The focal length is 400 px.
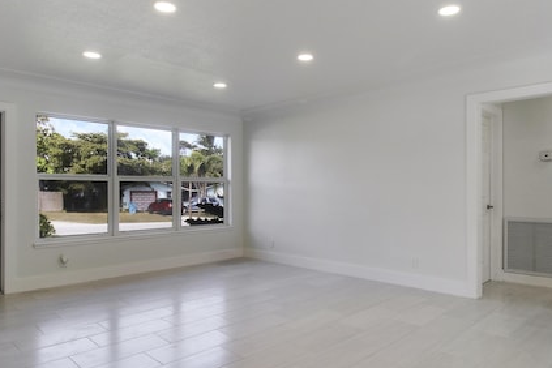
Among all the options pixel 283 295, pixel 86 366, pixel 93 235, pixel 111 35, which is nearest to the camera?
pixel 86 366

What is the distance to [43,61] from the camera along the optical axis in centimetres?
427

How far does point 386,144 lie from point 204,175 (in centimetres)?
315

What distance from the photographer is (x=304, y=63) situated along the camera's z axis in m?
4.28

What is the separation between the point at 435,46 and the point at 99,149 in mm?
4431

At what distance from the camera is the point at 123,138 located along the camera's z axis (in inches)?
232

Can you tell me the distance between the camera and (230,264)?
21.2 feet

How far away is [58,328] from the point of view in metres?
3.59

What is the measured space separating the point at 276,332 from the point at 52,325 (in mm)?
1989

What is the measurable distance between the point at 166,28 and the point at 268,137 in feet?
11.6

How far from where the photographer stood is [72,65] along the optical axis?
4414 millimetres

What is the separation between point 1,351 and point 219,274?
286 centimetres

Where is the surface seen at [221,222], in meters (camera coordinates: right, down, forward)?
(-0.94, 0.67, 7.06)

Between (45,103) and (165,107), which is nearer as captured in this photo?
(45,103)

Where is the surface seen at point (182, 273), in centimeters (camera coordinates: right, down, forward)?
(-132, 127, 580)

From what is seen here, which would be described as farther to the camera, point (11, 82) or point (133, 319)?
point (11, 82)

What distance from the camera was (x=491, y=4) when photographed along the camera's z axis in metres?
2.83

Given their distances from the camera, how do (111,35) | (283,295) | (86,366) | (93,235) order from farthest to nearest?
(93,235)
(283,295)
(111,35)
(86,366)

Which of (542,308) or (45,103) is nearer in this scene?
(542,308)

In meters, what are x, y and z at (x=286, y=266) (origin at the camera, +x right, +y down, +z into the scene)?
(0.17, 1.27, 6.16)

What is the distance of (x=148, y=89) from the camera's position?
5.38m

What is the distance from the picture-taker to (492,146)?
5128 mm

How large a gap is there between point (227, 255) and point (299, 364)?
4.32 m
